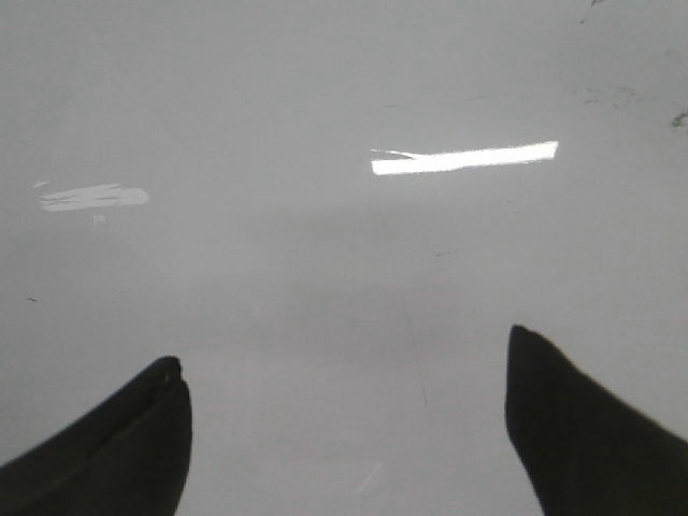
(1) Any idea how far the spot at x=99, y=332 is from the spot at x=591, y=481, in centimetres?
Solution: 38.3 centimetres
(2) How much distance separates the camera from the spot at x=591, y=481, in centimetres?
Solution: 8.2 centimetres
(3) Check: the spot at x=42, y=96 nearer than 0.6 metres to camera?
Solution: yes
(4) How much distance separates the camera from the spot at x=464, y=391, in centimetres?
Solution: 36.0 centimetres
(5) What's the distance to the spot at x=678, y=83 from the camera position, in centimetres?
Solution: 32.1 centimetres
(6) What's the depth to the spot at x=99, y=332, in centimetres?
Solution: 39.6 centimetres
